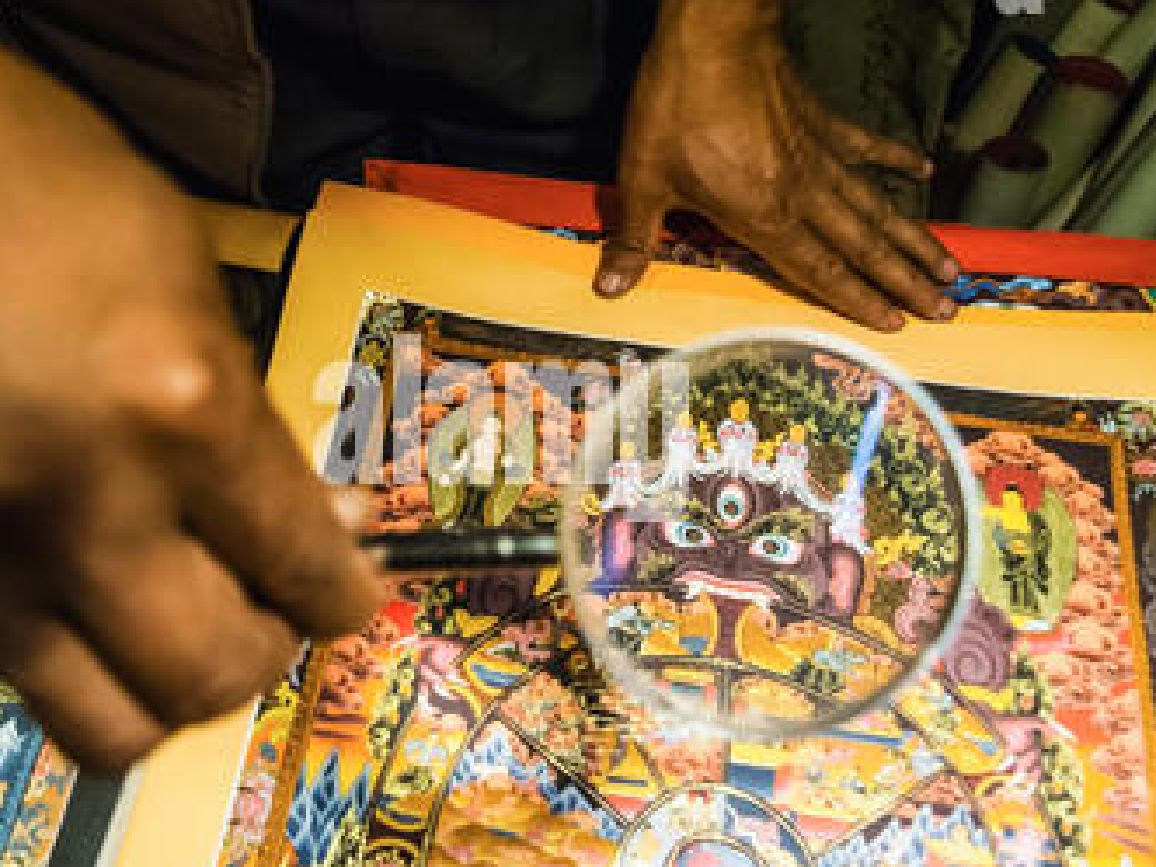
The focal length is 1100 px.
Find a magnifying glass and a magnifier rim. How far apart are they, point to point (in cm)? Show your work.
Magnifying glass: at (753, 537), depth ≈ 28.7 cm
Magnifier rim: at (771, 725), depth ≈ 26.5 cm
Gap across the image ≈ 4.4 cm
Depth gap = 28.7 − 26.5 = 2.2 cm
Total distance = √(gap across the image² + depth gap²) = √(4.4² + 2.2²) = 4.9 cm
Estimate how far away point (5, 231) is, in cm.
16.6
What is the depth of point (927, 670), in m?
0.279
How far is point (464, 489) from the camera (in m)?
0.301
